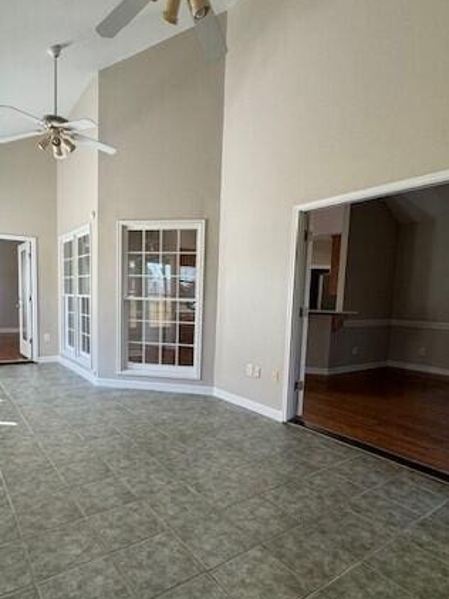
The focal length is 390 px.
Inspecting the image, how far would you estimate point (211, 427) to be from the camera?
11.9 feet

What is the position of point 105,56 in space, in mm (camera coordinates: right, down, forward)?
(-1391, -2758, 4624)

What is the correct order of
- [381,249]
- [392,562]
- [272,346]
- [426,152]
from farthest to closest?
1. [381,249]
2. [272,346]
3. [426,152]
4. [392,562]

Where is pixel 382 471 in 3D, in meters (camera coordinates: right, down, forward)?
(1.15, 1.29, 2.93)

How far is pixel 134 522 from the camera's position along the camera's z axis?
6.70 feet

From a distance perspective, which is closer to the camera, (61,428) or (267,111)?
(61,428)

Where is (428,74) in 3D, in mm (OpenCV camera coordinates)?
(1339, -1484, 2951)

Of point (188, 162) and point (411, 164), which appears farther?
point (188, 162)

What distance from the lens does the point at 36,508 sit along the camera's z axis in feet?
6.90

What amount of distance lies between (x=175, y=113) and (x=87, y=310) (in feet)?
9.22

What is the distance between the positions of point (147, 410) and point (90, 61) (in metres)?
4.01

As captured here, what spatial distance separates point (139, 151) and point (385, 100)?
2.80m

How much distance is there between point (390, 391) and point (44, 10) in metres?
5.57

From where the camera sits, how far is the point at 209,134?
4737 millimetres

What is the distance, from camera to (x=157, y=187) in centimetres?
482

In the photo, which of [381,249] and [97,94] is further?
[381,249]

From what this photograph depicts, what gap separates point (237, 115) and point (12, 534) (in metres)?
4.37

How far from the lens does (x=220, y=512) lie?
2.20 meters

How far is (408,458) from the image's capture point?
317 centimetres

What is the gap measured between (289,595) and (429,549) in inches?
34.5

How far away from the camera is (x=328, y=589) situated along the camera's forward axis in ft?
5.49

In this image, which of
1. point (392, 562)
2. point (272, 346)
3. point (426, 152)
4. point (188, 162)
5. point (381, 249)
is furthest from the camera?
point (381, 249)

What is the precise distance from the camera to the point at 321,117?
3.63 m
